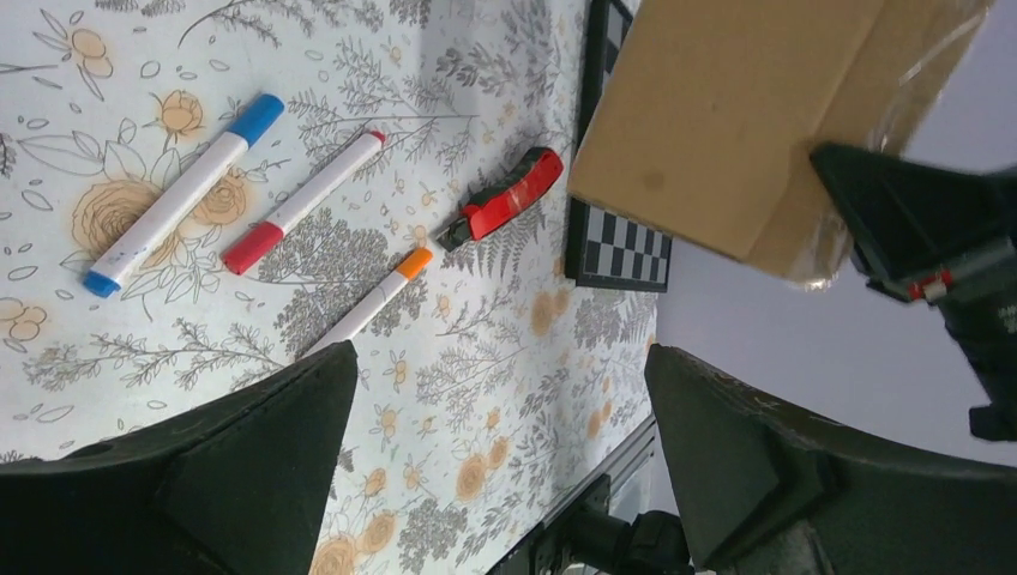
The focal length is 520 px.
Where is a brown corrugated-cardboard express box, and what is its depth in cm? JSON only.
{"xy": [757, 78], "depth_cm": 28.1}
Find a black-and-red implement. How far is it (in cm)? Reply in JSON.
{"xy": [495, 204], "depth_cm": 40.7}
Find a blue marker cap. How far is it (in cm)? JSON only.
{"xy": [263, 113], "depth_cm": 25.3}
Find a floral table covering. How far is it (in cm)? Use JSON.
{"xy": [499, 401], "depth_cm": 47.6}
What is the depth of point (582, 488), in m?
0.656
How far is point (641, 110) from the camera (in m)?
0.295
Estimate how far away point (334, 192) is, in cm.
30.5
